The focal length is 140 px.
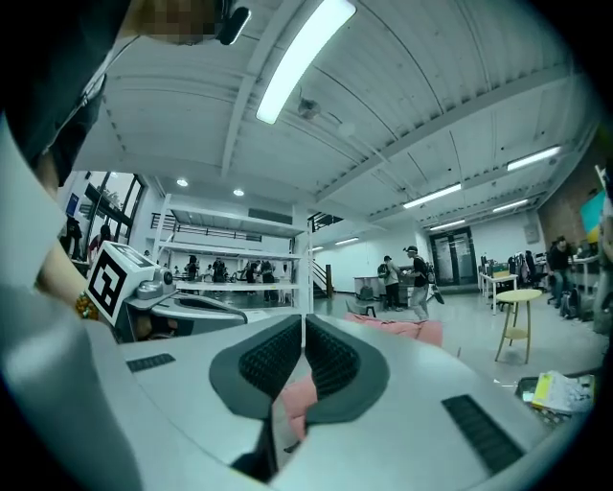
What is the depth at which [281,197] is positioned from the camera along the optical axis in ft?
9.16

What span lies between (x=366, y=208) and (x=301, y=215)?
2.09m

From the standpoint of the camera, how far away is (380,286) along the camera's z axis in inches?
177.99

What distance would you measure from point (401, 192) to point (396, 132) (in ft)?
5.77

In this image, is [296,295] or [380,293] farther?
[380,293]

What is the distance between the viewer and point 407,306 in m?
3.82

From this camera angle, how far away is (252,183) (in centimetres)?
251.9

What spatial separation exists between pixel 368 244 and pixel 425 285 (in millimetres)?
3129

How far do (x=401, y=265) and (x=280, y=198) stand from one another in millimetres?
4344

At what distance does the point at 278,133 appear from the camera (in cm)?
166.7

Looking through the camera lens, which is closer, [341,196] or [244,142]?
[244,142]

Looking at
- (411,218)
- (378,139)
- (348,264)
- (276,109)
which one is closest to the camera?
(276,109)

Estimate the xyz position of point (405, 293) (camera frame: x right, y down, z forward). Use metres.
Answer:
(3.179, 1.601, 3.953)

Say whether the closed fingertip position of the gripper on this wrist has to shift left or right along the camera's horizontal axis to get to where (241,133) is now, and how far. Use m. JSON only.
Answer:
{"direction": "left", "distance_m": 0.852}

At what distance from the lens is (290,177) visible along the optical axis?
8.701 ft

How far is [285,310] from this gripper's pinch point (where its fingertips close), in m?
2.39

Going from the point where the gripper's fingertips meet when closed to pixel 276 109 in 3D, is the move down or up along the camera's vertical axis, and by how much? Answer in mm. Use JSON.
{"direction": "up", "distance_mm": 1259}

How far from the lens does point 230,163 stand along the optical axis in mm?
2146

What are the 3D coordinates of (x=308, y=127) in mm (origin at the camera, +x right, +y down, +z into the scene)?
(46, -1493, 1578)

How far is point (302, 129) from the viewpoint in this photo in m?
1.62

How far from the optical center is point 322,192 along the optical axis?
3.04 metres

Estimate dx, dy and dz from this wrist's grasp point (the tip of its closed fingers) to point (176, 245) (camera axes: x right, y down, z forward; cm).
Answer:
(-150.2, -2.3, 127.6)

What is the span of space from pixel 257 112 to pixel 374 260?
5.36 metres

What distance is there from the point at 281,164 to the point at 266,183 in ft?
1.77

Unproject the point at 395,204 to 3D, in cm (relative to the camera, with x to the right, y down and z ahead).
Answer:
(245.2, -105.8, 354.8)

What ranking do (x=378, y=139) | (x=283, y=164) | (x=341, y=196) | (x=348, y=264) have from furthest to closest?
(x=348, y=264) → (x=341, y=196) → (x=283, y=164) → (x=378, y=139)

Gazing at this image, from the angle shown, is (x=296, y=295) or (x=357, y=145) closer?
(x=357, y=145)
